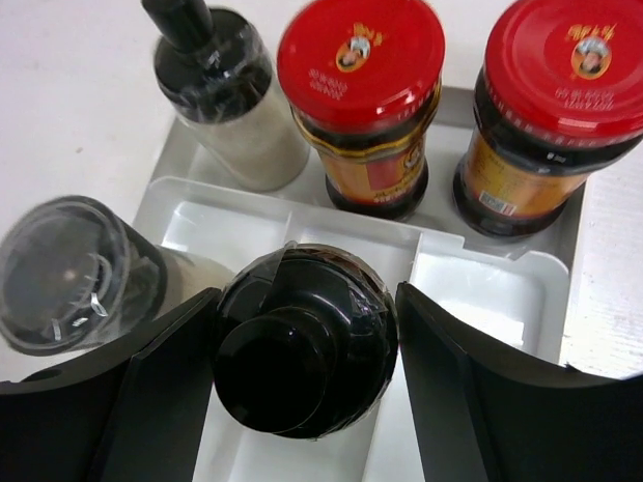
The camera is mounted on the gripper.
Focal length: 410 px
Q: Please determine how far apart the surface at (x=306, y=27) and the white tray near (x=477, y=291) are. Report lengths in millimeters. Just the number.
A: 177
Q: Guess how far the surface at (x=133, y=66) is from the lens. Report lengths in millimeters. Just the number.
A: 359
Q: Work out how far the white tray near (x=477, y=291) is from the camera's viewpoint. Report lengths in millimeters. Just the number.
A: 249
Q: The surface at (x=142, y=310) — depth? Report lengths in millimeters. Just the number.
A: 169
Q: Does the grey-capped bottle near (x=67, y=276) lie beyond 200 millimetres of the camera?
A: no
Q: What's the camera's distance to the surface at (x=306, y=27)? Report lengths in millimeters. Just the number.
A: 162
